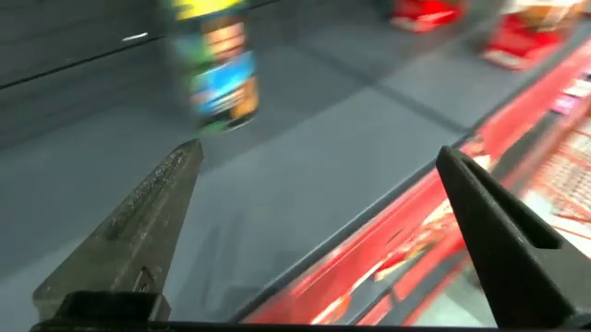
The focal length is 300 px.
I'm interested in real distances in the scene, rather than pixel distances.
Going straight from the point at (124,32) to the point at (185,51) covers 16 centimetres.
The difference in camera distance, the point at (348,53) minus the point at (270,188), is 16 centimetres.
Between the point at (400,148) and the point at (551,258), the one that comes first in depth is the point at (551,258).
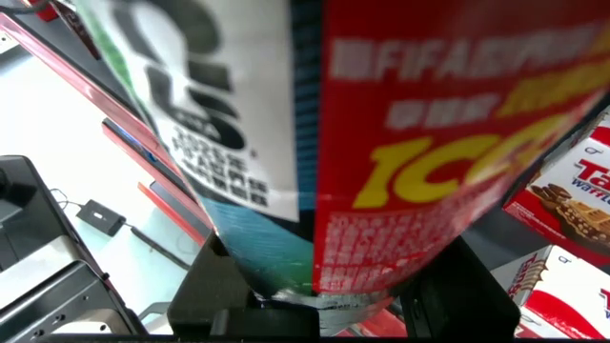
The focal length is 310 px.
Going straight from the point at (22,260) to the point at (31,253) covers 1 centimetre.
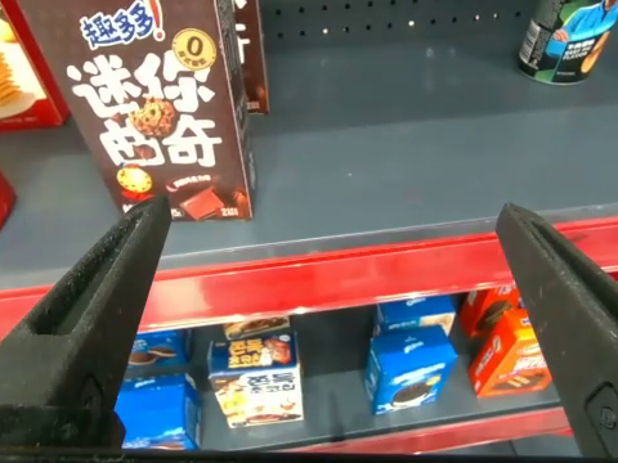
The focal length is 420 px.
Going straight from the point at (225,422) to the point at (453,81) covers 51 centimetres.
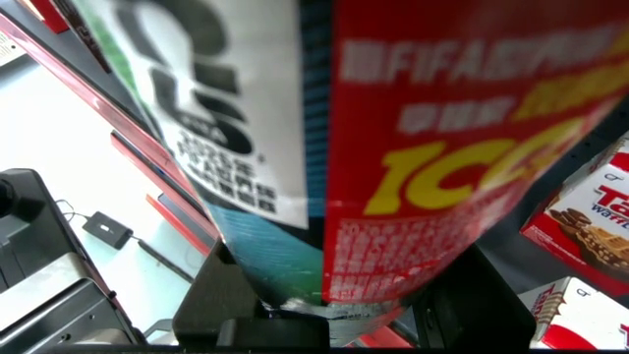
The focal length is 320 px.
Going straight from the point at (82,314) to the point at (14,238) covers 14 centimetres.
